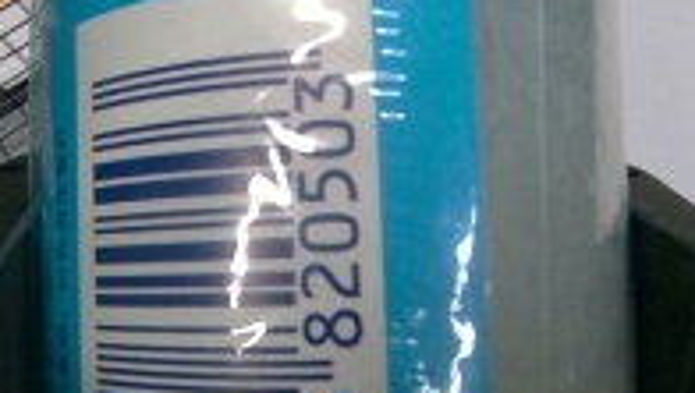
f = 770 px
camera depth of the spot at [359, 253]: 0.06m
range to the spot at [643, 143]: 0.28m
the spot at [657, 97]-the spot at [342, 306] closer to camera: The spot at [342, 306]
the spot at [342, 203] depth from viewpoint: 0.07m
camera range to the spot at [693, 334]: 0.08m
depth reading for the spot at [342, 207]: 0.07m
